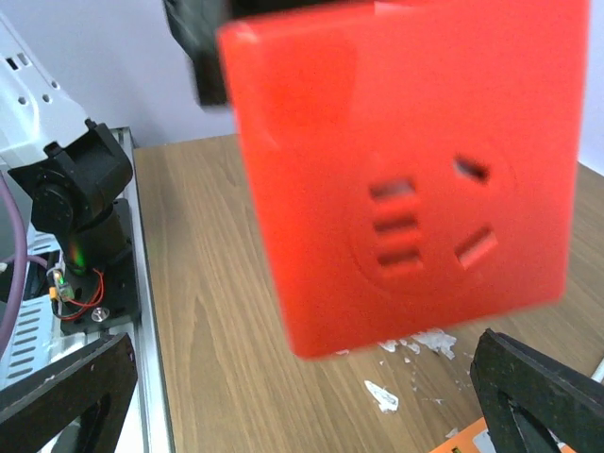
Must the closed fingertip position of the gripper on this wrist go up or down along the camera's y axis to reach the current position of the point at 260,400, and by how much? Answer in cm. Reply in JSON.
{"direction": "down", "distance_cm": 11.2}

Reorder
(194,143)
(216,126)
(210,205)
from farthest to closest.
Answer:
(216,126)
(194,143)
(210,205)

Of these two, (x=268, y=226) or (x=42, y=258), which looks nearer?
(x=268, y=226)

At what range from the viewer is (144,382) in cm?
31.8

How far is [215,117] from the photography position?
67.5cm

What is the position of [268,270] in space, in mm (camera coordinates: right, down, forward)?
(-39, 48, 419)

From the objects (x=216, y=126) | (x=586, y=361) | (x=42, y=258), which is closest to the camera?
(x=586, y=361)

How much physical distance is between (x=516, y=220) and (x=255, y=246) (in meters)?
0.39

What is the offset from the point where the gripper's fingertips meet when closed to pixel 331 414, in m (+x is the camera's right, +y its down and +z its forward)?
(0.023, 0.121, 0.207)

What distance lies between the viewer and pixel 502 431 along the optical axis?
0.271 feet

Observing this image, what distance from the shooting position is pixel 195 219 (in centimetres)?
47.9

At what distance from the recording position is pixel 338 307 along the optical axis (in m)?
0.07

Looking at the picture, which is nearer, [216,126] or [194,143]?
[194,143]

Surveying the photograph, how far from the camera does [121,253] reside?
40.4cm

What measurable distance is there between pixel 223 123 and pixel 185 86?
0.308ft

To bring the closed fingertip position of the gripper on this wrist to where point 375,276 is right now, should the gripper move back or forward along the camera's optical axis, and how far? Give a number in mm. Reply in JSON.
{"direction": "back", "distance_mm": 29}

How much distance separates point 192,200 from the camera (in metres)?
0.51

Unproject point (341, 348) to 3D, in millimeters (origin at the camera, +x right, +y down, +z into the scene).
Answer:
(7, 23, 71)

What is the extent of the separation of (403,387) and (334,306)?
0.29 meters

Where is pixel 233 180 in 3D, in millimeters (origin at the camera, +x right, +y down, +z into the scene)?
(-103, -70, 548)

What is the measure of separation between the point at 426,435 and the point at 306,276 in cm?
29.3

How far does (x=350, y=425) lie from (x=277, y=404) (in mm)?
62

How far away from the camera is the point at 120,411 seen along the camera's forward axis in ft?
0.29

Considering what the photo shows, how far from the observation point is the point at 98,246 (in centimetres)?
37.6

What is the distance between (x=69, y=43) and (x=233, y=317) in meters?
0.47

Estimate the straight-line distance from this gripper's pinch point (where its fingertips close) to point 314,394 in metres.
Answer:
0.24

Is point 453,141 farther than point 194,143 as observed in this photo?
No
